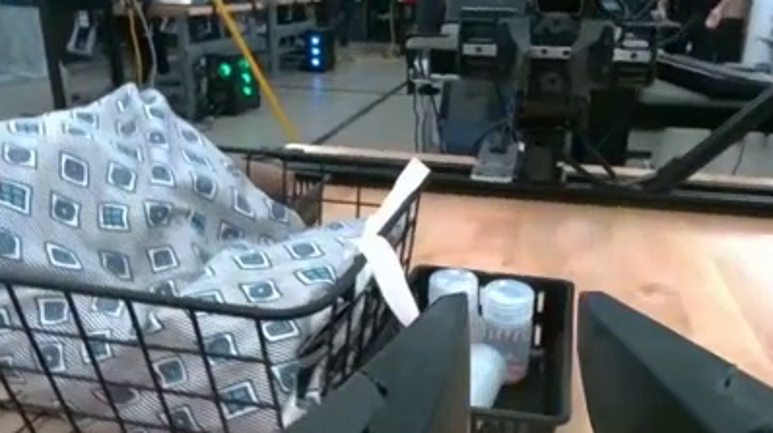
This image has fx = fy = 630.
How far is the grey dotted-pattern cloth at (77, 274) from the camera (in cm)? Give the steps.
Actual size ≈ 19.0 cm
Opposite edges: (10, 380), (178, 116)
Apparent size = √((178 - 10)² + (380 - 116)²) = 313 px
Distance from the camera = focal length · actual size / apparent size = 630 · 19.0 / 313 = 38.2 cm
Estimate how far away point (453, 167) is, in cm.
83.1
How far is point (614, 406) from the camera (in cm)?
8.7
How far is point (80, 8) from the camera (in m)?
4.025
